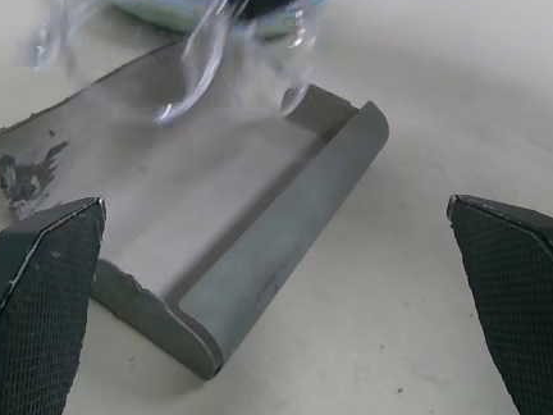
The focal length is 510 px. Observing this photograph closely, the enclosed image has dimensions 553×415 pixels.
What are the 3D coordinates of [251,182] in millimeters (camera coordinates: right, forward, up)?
(-12, 228, 12)

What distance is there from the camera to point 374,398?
16.9 centimetres

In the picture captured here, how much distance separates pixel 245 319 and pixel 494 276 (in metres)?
0.085

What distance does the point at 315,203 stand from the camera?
19.2cm

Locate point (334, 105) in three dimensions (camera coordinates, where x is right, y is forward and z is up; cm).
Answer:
(2.8, 25.0, 5.1)

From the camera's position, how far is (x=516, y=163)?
29.0cm

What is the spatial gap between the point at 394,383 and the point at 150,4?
25.0 cm

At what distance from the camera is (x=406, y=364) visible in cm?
18.1

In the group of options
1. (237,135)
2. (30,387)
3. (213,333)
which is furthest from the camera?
(237,135)

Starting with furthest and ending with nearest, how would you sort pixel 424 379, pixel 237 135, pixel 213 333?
pixel 237 135, pixel 424 379, pixel 213 333

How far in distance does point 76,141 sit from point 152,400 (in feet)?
0.317

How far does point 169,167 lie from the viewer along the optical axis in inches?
8.78

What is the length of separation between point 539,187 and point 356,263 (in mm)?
131

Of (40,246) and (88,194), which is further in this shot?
(88,194)

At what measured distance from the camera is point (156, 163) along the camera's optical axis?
0.221m

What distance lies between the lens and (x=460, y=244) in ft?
0.345

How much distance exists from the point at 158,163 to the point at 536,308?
173 mm

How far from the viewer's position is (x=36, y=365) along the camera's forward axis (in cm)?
6.8

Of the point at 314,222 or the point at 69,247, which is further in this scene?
the point at 314,222

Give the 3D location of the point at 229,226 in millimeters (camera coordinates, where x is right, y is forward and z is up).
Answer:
(-20, 207, -7)

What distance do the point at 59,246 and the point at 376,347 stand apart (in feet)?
0.436

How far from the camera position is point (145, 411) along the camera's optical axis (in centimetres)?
14.9
